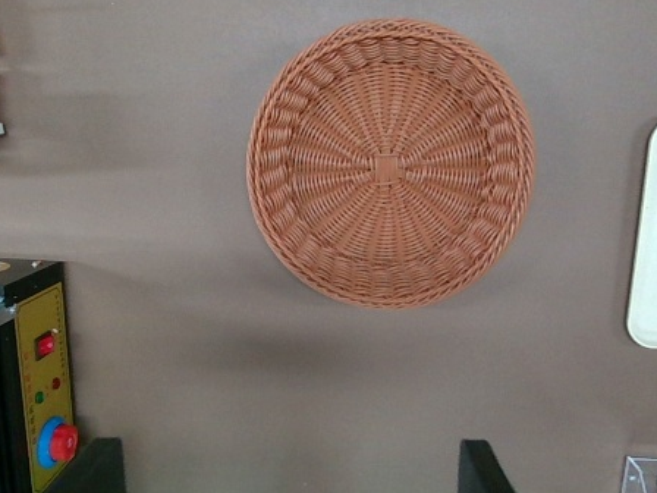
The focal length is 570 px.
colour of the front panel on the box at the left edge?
Yellow

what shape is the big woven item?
Round

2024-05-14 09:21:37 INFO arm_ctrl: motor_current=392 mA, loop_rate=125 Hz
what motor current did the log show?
392 mA

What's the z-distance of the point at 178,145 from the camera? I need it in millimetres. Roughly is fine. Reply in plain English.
Looks like 650 millimeters.

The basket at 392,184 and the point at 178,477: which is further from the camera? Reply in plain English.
The point at 178,477 is further.

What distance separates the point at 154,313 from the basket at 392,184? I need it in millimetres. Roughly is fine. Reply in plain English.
Close to 325 millimeters.

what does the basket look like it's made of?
It looks like woven wicker or a similar material.

